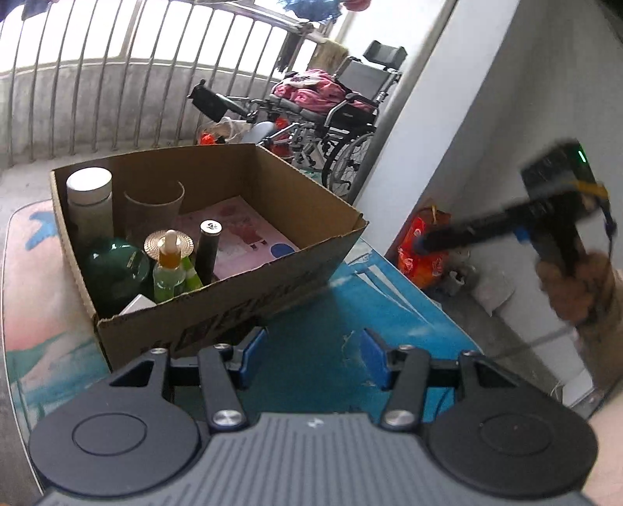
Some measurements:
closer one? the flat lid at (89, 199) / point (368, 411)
Looking at the flat lid at (89, 199) and point (368, 411), the camera sits closer to the flat lid at (89, 199).
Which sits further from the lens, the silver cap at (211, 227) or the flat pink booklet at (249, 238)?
Of the flat pink booklet at (249, 238) and the silver cap at (211, 227), the more remote from the camera is the flat pink booklet.
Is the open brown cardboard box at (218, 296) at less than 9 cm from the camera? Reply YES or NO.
NO.
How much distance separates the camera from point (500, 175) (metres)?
The distance from the camera to point (500, 175) is 1.357 m.
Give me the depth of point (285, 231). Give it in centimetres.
The estimated depth of point (285, 231) from the camera is 42.8 cm.
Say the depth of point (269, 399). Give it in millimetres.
Point (269, 399) has a depth from the camera of 254 mm.
